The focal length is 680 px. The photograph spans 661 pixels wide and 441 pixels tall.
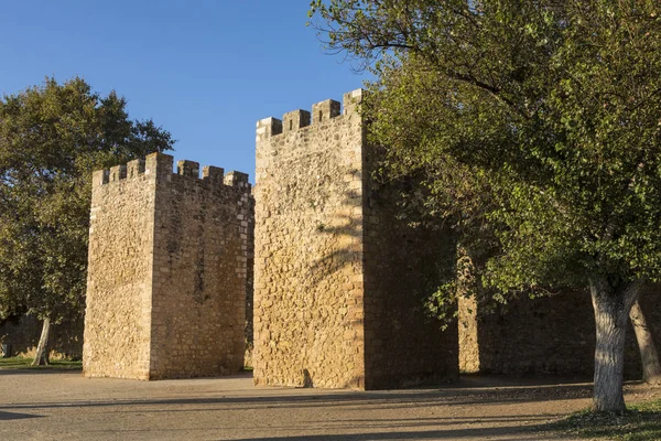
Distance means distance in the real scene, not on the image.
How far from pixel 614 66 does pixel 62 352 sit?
83.3 feet

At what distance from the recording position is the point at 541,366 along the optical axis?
57.3 feet

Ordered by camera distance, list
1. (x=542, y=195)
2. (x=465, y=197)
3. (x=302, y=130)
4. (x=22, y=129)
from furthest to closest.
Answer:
(x=22, y=129) > (x=302, y=130) > (x=465, y=197) > (x=542, y=195)

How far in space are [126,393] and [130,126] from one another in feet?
51.5

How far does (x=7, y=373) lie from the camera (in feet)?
69.1

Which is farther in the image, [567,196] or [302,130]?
[302,130]

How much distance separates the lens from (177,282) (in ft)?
60.5

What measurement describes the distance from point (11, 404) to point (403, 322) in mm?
7700

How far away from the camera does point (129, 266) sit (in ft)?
61.6

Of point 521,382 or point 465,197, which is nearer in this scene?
point 465,197

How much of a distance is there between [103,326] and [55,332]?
1054 centimetres

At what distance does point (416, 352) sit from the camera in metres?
14.8

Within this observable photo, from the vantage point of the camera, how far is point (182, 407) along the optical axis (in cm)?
1145

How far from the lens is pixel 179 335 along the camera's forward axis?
720 inches

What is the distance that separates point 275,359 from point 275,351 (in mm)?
192

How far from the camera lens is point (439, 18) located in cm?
995

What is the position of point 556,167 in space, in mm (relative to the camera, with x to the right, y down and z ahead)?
(2981, -703, 8953)

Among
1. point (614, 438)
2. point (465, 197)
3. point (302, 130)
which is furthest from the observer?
point (302, 130)

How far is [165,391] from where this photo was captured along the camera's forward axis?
1423 centimetres

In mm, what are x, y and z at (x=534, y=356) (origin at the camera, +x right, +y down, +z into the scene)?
(5297, 3526, 17625)

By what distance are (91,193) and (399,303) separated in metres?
11.7

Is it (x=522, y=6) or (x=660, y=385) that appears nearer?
(x=522, y=6)

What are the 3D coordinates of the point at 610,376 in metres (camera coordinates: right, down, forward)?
(3.95, 2.20, 9.58)
